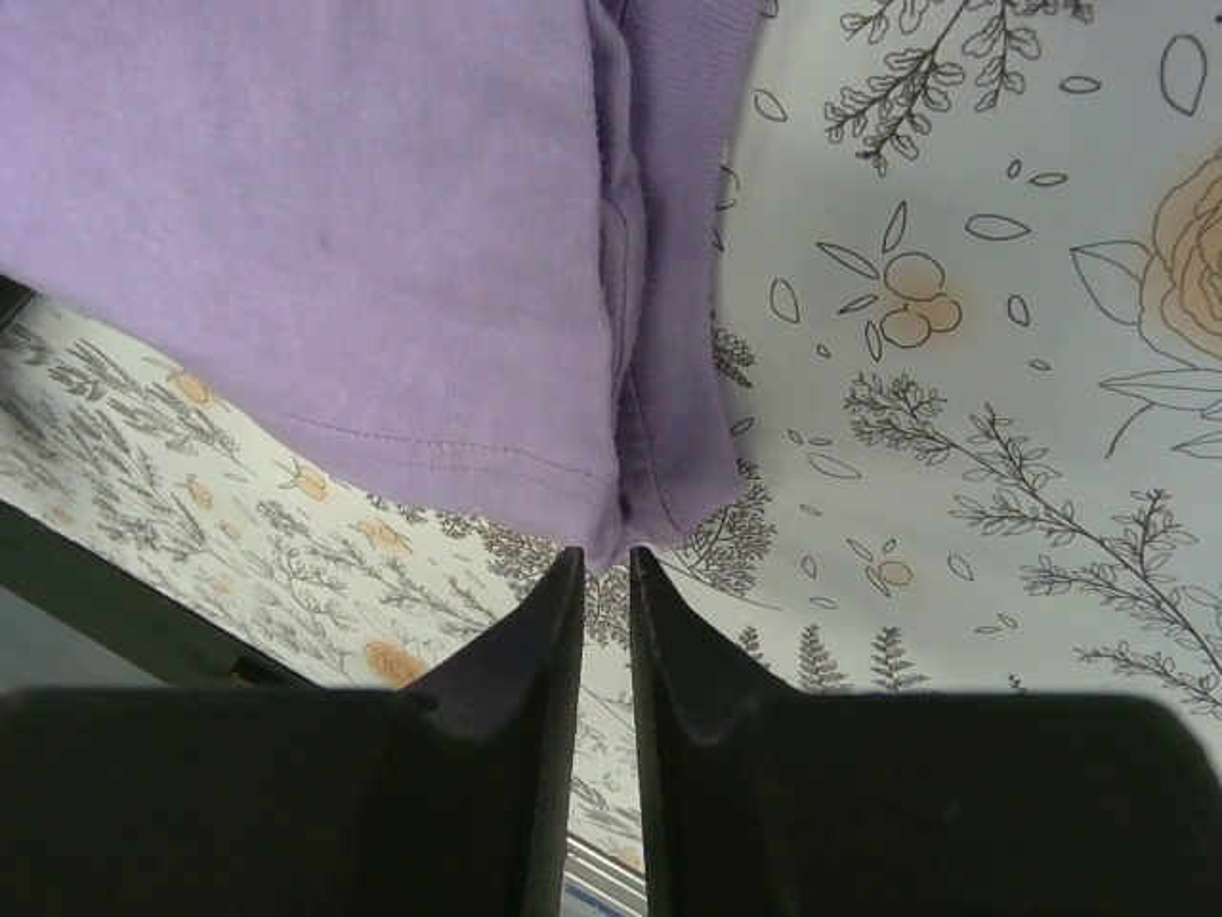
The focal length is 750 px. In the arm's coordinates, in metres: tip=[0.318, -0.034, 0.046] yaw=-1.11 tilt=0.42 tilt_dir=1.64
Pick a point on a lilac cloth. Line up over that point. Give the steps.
Lilac cloth: at (371, 211)
Spot straight below the gripper: (650, 483)
Error right in the image ~ -0.052 m
Error up in the image ~ 0.058 m
Image right, in the arm's axes = (cos(yaw), sin(yaw)) = (cos(-1.11), sin(-1.11)) = (0.445, -0.896)
Image up, in the arm's axes = (-sin(yaw), cos(yaw)) = (0.896, 0.445)
Move = error right * image right + error up * image up = -0.052 * (0.445, -0.896) + 0.058 * (0.896, 0.445) = (0.029, 0.072) m
New position = tip + move = (0.318, -0.034) + (0.029, 0.072) = (0.347, 0.038) m
Length of the move = sqrt(0.029**2 + 0.072**2) = 0.078 m
Lined up already (within 0.02 m)? 0.078 >= 0.02, so no
